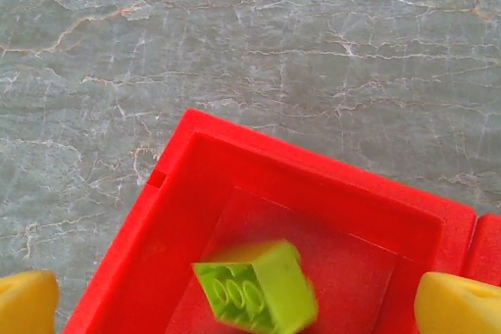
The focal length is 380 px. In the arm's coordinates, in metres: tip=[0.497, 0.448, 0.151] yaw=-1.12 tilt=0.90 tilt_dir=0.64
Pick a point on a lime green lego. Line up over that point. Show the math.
Lime green lego: pixel (258, 287)
Spot straight below the gripper: (281, 304)
Gap right in the image ≈ -0.010 m
Gap up in the image ≈ 0.007 m
Image right, in the arm's axes = (cos(yaw), sin(yaw)) = (cos(-1.12), sin(-1.12)) = (0.436, -0.900)
Image up, in the arm's axes = (-sin(yaw), cos(yaw)) = (0.900, 0.436)
Move = gap right * image right + gap up * image up = -0.010 * (0.436, -0.900) + 0.007 * (0.900, 0.436) = (0.002, 0.012) m
Target = tip + move = (0.497, 0.448) + (0.002, 0.012) = (0.499, 0.460) m
Distance to move = sqrt(0.002^2 + 0.012^2) = 0.012 m
Lined up to begin with (within 0.02 m)? 0.012 < 0.02, so yes
